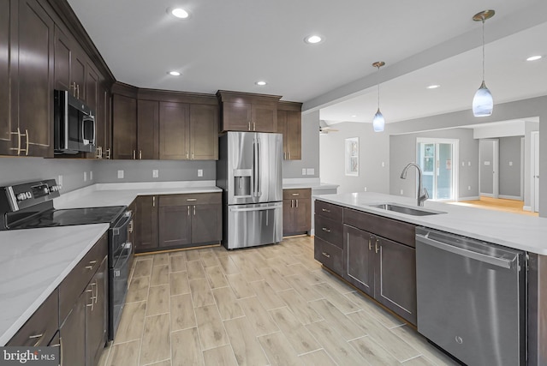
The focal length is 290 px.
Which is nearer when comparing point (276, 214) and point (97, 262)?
point (97, 262)

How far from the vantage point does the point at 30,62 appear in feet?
5.24

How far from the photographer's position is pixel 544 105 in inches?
199

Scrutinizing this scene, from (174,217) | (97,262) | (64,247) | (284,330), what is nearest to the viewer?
(64,247)

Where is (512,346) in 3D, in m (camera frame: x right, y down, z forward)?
(1.25, 0.85, 1.49)

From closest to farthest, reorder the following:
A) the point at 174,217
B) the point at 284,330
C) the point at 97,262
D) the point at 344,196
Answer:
1. the point at 97,262
2. the point at 284,330
3. the point at 344,196
4. the point at 174,217

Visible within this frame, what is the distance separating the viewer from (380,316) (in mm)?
2425

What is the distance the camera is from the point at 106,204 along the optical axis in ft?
9.32

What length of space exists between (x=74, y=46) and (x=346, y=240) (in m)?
2.96

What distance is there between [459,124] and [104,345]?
24.1 ft

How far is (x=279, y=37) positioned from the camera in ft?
8.25

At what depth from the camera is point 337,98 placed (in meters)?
4.15

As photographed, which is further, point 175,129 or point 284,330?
point 175,129

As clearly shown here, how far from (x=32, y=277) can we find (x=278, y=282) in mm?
2415

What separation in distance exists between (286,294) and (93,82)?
291 centimetres

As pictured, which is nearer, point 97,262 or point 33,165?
point 97,262

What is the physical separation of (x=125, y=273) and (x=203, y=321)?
0.79 meters

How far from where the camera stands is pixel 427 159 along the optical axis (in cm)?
916

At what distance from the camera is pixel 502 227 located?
1.80m

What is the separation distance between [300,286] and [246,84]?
2.72 meters

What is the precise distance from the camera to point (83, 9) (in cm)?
205

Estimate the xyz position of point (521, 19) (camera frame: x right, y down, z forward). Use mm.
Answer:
(1786, -1176, 2061)

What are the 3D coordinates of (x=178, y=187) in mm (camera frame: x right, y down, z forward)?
(-1580, 71, 4755)
